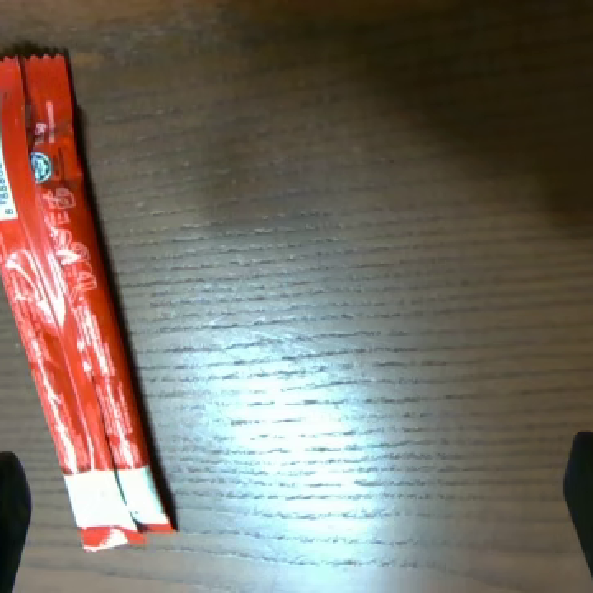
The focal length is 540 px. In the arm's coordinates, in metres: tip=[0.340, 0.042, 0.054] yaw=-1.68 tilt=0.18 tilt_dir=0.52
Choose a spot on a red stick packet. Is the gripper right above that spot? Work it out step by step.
Red stick packet: pixel (9, 96)
Going straight down, the gripper lands at: (308, 350)
Gap right in the image ≈ -0.078 m
Gap up in the image ≈ 0.070 m
Image right, in the arm's axes = (cos(yaw), sin(yaw)) = (cos(-1.68), sin(-1.68)) = (-0.109, -0.994)
Image up, in the arm's axes = (-sin(yaw), cos(yaw)) = (0.994, -0.109)
Move = gap right × image right + gap up × image up = -0.078 × (-0.109, -0.994) + 0.070 × (0.994, -0.109) = (0.078, 0.070) m
New position = tip + move = (0.340, 0.042) + (0.078, 0.070) = (0.418, 0.112) m
Distance to move = √(0.078² + 0.070²) = 0.105 m
Lined up (within 0.02 m)? 0.105 ≥ 0.02, so no
